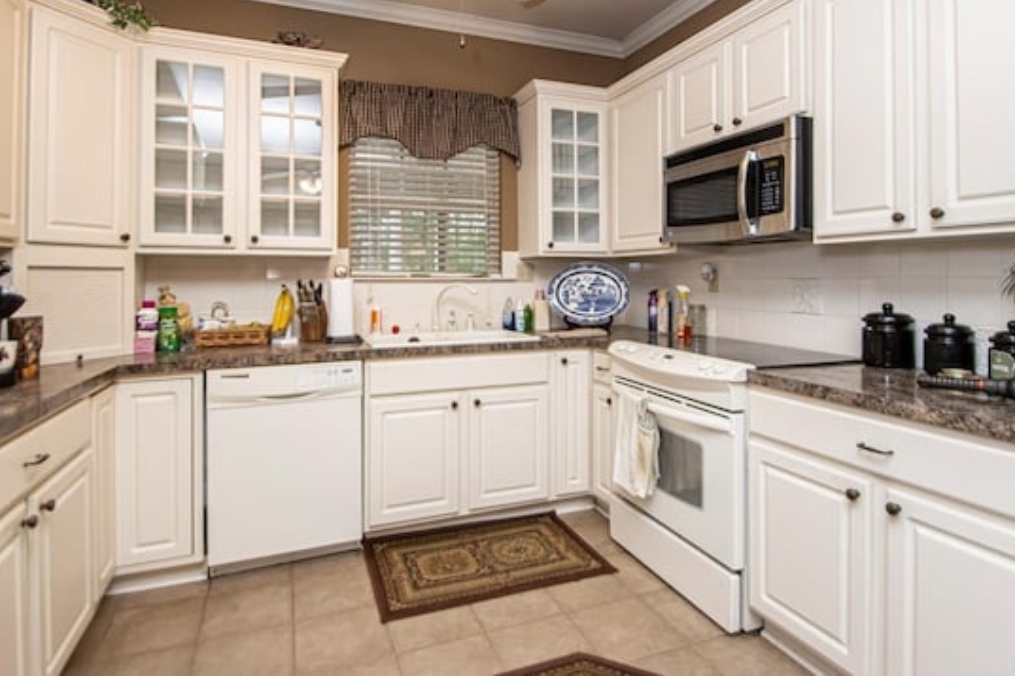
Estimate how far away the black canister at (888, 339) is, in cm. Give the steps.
Opposite edges: (887, 302), (887, 368)
True size ≈ 22.9 cm
Size in the image = 368 − 302 = 66 px
Focal length ≈ 600 px
Depth = focal length × true size / size in the image = 600 × 22.9 / 66 = 208.2 cm
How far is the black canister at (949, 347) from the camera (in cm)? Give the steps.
Opposite edges: (949, 312), (948, 370)
True size ≈ 18.4 cm
Size in the image = √((949 − 948)² + (370 − 312)²) = 58 px
Depth = focal length × true size / size in the image = 600 × 18.4 / 58 = 190.3 cm
